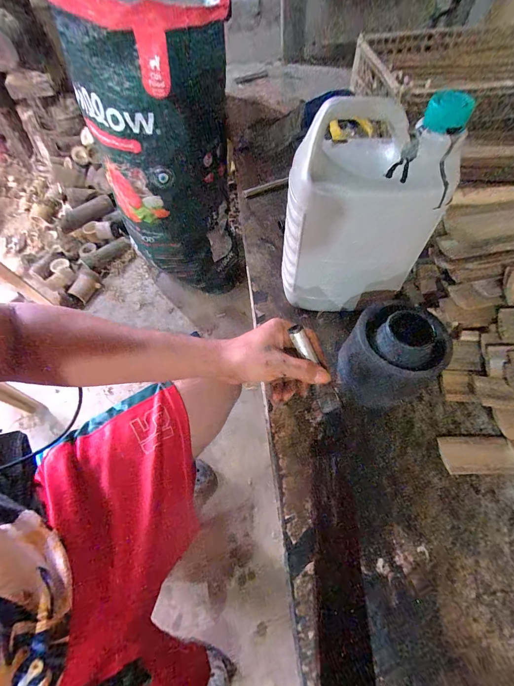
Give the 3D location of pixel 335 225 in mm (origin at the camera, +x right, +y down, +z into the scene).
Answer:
(86, -129, 340)

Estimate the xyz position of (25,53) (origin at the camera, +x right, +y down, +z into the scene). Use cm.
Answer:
(-76.0, -95.1, 102.2)

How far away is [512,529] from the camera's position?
33.4cm

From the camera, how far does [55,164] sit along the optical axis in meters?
1.37

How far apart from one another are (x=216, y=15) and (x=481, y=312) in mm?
683

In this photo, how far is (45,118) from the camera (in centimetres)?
123.0

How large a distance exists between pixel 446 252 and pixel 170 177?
25.71 inches

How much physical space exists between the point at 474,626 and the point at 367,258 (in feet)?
1.27

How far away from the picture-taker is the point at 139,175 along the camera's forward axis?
759mm

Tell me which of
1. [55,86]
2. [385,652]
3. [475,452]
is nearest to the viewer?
[385,652]

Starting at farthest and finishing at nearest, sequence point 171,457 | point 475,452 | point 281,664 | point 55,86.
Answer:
point 55,86 > point 281,664 > point 171,457 > point 475,452

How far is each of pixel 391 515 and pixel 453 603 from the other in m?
0.09

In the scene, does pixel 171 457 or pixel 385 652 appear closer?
pixel 385 652

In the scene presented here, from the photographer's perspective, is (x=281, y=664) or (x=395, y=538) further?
(x=281, y=664)

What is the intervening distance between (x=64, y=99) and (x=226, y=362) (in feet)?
4.58

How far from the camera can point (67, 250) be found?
48.54 inches

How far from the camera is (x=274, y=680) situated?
0.66 metres

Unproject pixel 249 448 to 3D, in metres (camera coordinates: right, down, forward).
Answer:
(-0.022, 0.308, 0.909)

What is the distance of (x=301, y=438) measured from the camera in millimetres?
387

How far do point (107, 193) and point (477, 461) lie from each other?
1.45m

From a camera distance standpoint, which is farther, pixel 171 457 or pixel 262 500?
pixel 262 500

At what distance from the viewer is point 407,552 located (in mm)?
326

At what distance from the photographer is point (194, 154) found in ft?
2.47
